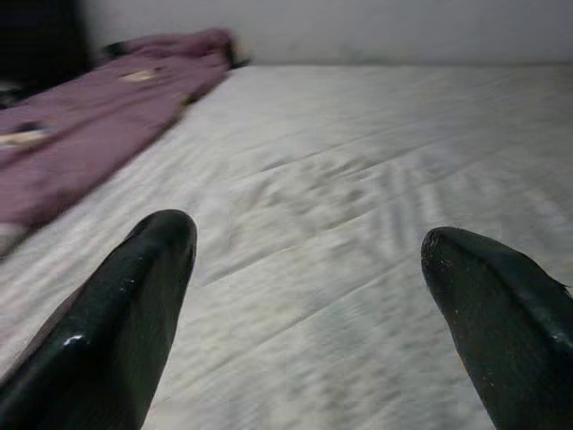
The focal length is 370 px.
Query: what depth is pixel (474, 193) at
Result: Approx. 51.8 cm
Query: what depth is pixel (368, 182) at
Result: Approx. 55.7 cm
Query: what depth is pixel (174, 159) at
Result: Approx. 65.9 cm
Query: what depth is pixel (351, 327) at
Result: Approx. 33.0 cm
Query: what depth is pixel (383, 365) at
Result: Approx. 29.6 cm
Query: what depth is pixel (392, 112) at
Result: Approx. 84.7 cm
